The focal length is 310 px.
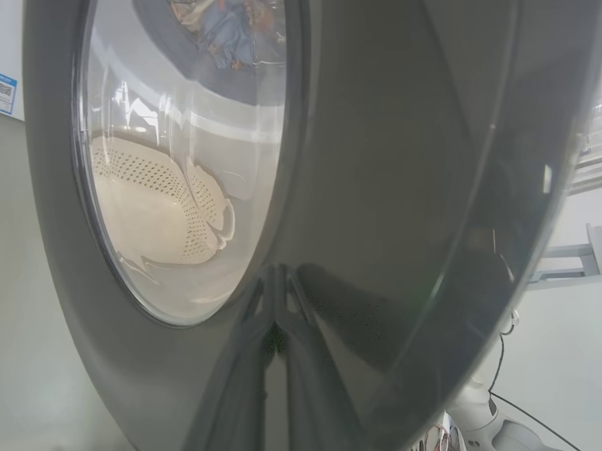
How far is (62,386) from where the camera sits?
0.451 metres

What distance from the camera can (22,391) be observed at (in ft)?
1.366

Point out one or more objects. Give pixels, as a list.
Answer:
- door (416, 187)

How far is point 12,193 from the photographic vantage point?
481 mm

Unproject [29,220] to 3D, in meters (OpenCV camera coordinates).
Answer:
(-0.464, -0.007, 0.488)

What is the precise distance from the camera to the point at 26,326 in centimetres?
44.6

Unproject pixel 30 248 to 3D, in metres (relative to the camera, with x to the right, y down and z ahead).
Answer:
(-0.454, 0.039, 0.480)

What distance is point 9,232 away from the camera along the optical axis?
464 millimetres

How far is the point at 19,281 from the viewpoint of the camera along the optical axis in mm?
457

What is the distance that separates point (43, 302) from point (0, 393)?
13.6cm

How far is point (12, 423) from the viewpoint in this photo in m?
0.396

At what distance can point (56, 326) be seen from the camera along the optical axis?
1.553ft
